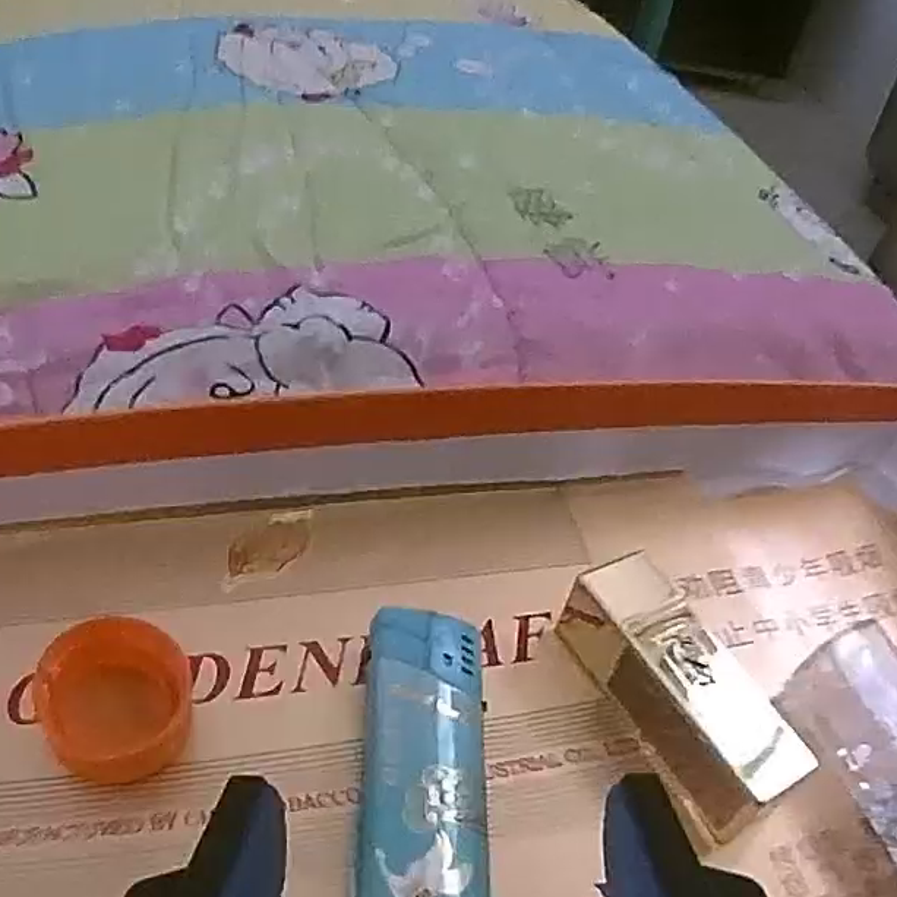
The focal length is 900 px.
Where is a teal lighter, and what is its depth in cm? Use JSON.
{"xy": [425, 887], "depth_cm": 14.0}
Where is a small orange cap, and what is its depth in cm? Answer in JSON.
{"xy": [114, 682], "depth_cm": 16.1}
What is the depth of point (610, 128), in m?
0.38
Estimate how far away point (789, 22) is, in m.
1.81
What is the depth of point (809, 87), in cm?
193.1
